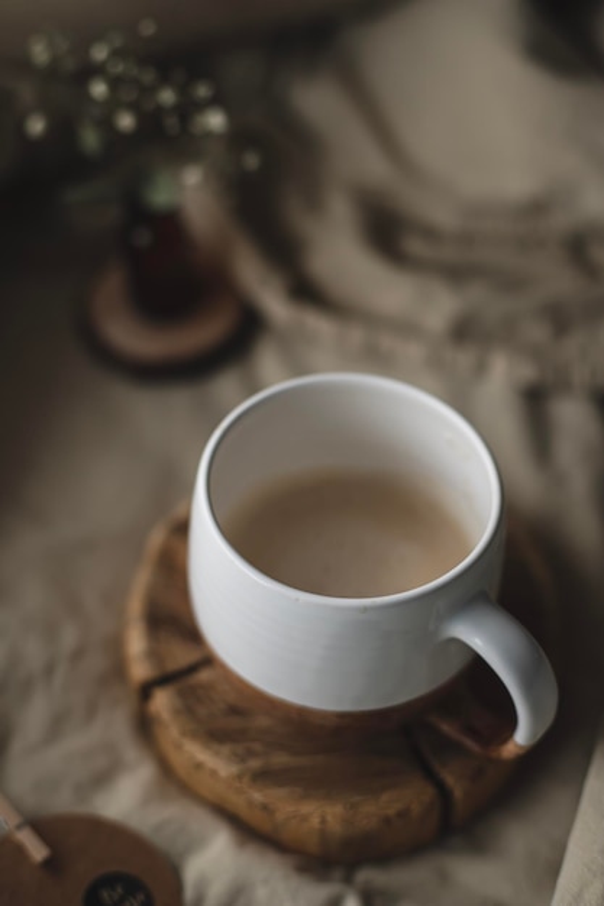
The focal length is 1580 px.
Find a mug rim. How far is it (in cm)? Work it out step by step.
Location: (367, 381)
Opposite edges: (202, 456), (500, 520)
Size in the image = sqrt((500 - 202)^2 + (520 - 456)^2) = 305 px
Actual size ≈ 8.9 cm
Distance from the camera = focal length * actual size / size in the image = 1580 * 8.9 / 305 = 46.1 cm
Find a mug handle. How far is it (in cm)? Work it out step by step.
Location: (510, 672)
Opposite edges: (485, 592), (513, 757)
Size in the image = sqrt((513 - 485)^2 + (757 - 592)^2) = 167 px
Actual size ≈ 4.5 cm
Distance from the camera = focal length * actual size / size in the image = 1580 * 4.5 / 167 = 42.6 cm
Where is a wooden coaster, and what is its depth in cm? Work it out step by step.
Location: (310, 766)
Opposite edges: (131, 682), (507, 777)
Size in the image = sqrt((507 - 131)^2 + (777 - 682)^2) = 388 px
Actual size ≈ 11.5 cm
Distance from the camera = focal length * actual size / size in the image = 1580 * 11.5 / 388 = 46.8 cm
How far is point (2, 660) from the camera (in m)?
0.522
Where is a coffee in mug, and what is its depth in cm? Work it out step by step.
Location: (349, 533)
Opposite edges: (222, 524), (471, 539)
Size in the image = sqrt((471 - 222)^2 + (539 - 524)^2) = 249 px
Actual size ≈ 7.9 cm
Distance from the camera = focal length * actual size / size in the image = 1580 * 7.9 / 249 = 50.1 cm
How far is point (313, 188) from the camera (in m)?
0.641
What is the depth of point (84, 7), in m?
0.609
